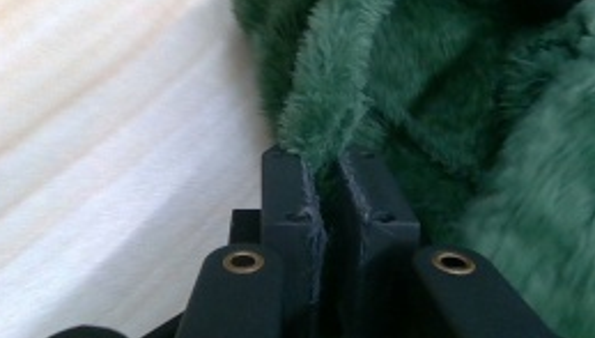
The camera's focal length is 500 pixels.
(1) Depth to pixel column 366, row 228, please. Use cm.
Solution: 7.7
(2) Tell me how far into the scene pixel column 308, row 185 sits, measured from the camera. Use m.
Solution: 0.088
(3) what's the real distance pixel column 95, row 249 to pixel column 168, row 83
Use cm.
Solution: 5.0
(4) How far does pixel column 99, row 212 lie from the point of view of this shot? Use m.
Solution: 0.122
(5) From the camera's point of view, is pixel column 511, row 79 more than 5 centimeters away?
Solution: yep
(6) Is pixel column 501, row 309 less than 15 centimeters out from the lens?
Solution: yep
